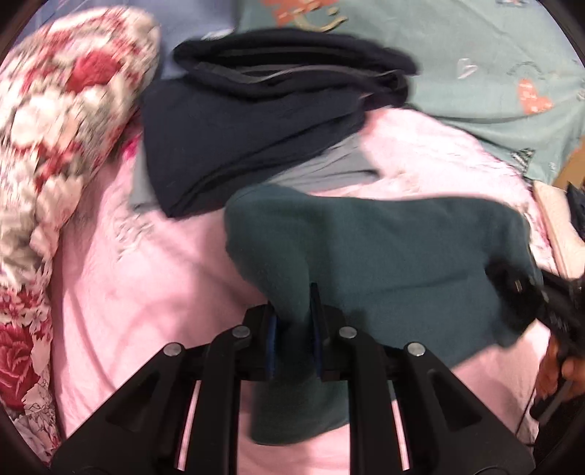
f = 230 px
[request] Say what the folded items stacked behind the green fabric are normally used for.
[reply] Wearing as clothing
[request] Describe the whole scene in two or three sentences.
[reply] A dark green garment is spread over a pink patterned sheet, with black gripper fingers reaching in from the bottom and another black gripper at the right edge. Behind it is a stack of folded dark and grey clothes. A red and white floral fabric lies along the left side, and a pale green fabric with orange patterns is at the top right.
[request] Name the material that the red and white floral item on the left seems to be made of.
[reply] Soft fabric
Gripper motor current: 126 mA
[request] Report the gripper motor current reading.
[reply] The gripper motor current is 126 mA.
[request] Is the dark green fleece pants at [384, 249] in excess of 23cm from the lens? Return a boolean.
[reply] False
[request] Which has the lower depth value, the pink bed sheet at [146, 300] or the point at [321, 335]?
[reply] point at [321, 335]
